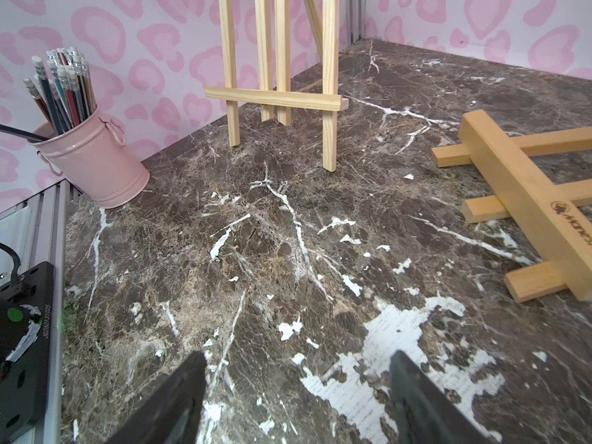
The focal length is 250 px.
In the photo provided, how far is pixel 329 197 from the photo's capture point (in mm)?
307

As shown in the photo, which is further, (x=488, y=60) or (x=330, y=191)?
(x=488, y=60)

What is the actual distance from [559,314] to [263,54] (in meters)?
0.38

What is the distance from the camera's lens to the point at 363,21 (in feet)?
2.02

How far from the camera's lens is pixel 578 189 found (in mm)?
229

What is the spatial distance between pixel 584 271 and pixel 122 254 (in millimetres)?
447

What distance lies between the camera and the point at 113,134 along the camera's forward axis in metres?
0.35

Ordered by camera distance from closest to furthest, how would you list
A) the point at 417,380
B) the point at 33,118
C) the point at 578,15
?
the point at 417,380
the point at 578,15
the point at 33,118

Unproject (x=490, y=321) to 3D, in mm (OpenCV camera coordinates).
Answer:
(151, 72, 193)

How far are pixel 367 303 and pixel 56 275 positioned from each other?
39.5 cm

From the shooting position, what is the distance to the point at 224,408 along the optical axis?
194mm

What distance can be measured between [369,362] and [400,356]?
0.12 meters

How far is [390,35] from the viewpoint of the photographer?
58.2 cm

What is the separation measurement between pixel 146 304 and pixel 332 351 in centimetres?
20.4

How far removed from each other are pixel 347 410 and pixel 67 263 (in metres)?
0.39

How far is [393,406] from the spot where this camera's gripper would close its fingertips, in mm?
125

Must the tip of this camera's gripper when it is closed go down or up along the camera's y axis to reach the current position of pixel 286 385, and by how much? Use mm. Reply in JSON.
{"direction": "down", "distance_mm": 69}

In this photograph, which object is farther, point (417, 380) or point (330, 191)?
point (330, 191)

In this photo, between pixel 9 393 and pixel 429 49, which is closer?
pixel 9 393

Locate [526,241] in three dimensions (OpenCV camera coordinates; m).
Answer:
(0.207, 0.017, 0.224)

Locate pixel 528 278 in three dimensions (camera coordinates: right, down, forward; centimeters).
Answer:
(17.5, 4.0, 18.8)

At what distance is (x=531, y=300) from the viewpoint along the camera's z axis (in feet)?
0.64

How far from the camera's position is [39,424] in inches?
8.51

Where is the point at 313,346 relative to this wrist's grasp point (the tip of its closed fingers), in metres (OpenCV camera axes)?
(0.015, 0.047, 0.113)

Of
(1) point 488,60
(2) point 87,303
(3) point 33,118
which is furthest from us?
(1) point 488,60

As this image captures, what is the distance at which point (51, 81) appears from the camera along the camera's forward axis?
254 mm

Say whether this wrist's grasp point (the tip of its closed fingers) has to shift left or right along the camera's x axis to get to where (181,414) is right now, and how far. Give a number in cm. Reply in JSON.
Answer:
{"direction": "left", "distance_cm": 3.6}
